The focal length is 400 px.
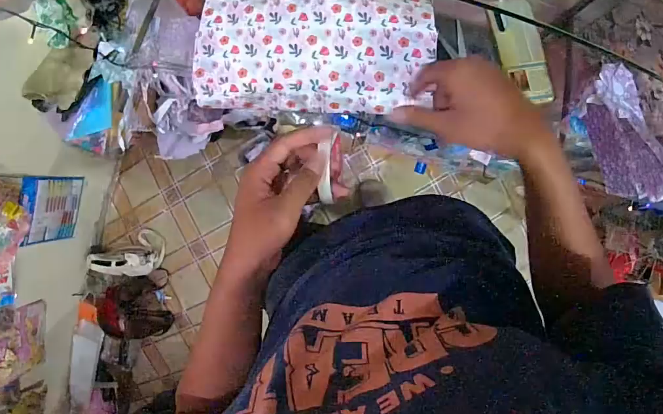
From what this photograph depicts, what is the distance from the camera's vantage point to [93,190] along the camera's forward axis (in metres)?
1.429

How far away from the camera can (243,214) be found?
36.3cm

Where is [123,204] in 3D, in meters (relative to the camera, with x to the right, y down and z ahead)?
(-0.864, 0.006, 1.517)

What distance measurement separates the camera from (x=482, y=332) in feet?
0.857

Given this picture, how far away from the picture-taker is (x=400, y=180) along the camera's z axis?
153.5cm

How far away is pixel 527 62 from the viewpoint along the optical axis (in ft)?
1.627

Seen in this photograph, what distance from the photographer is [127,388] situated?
4.997ft

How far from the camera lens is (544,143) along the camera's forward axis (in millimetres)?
317

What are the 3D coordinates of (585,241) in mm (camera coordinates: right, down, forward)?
(246, 40, 333)

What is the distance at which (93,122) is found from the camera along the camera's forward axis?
967 millimetres

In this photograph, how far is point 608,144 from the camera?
45.5 centimetres

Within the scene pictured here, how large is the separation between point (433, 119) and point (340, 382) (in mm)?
237

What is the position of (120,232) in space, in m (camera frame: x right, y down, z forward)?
(-0.869, 0.126, 1.506)
